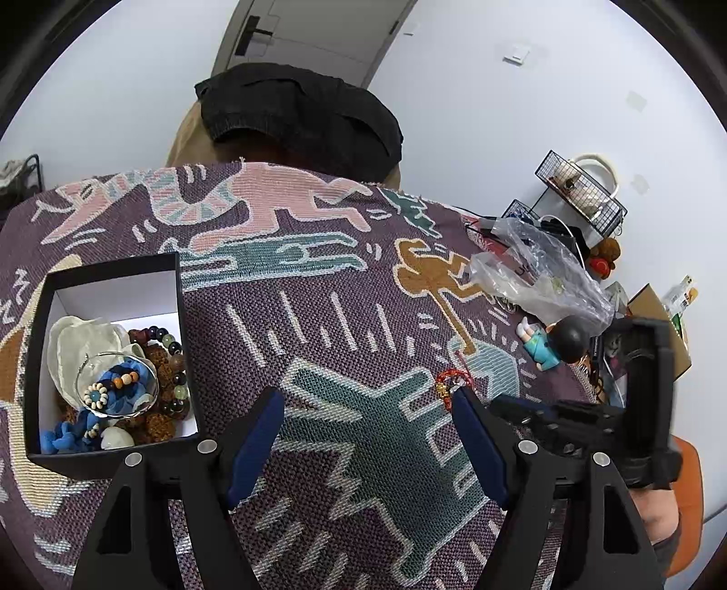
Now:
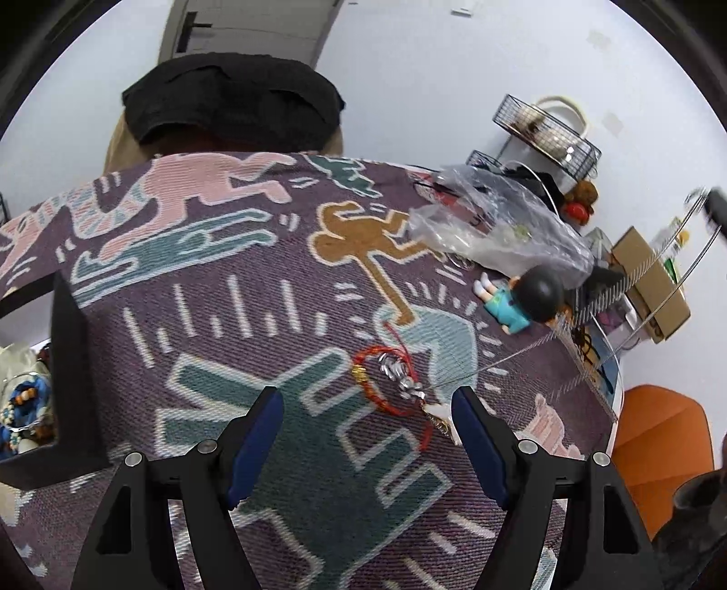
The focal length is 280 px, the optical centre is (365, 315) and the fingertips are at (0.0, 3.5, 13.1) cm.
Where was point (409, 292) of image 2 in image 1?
[470, 327]
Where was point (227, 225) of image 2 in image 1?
[321, 244]
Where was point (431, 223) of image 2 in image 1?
[488, 269]
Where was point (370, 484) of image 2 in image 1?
[450, 479]
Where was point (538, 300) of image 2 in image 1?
[570, 344]
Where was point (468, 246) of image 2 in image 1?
[516, 293]
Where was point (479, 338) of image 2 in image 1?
[520, 371]
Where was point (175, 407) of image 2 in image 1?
[291, 406]
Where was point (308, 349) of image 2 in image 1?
[403, 366]
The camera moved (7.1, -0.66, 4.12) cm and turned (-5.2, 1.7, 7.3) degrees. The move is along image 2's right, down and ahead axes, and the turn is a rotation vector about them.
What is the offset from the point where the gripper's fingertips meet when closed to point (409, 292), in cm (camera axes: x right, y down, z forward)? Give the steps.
In image 1: (470, 327)
Lens distortion: too large to triangulate
Depth by eye ≈ 27.9 cm
Right of the camera = (x - centre x) × depth / focal length = (409 - 365) × 27.9 / 280 = 4.4 cm
Down from the camera = (y - centre y) × depth / focal length = (292 - 315) × 27.9 / 280 = -2.3 cm
From the fingertips = (right, down, depth) - fingertips = (4.4, -2.3, 27.9) - (0.0, 3.5, 13.1) = (4.4, -5.8, 14.8) cm
If I closed now, would that point be between the fingertips? no
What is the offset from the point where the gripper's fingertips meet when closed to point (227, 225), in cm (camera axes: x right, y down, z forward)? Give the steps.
In image 1: (321, 244)
Lens distortion: too large to triangulate
Depth by eye ≈ 24.9 cm
Right of the camera ≈ -14.0 cm
Down from the camera ≈ -9.2 cm
From the fingertips = (right, down, depth) - fingertips = (-14.0, -9.2, 24.9) - (0.0, 3.5, 13.1) = (-14.0, -12.7, 11.8) cm
If I closed now, would that point be between the fingertips? no
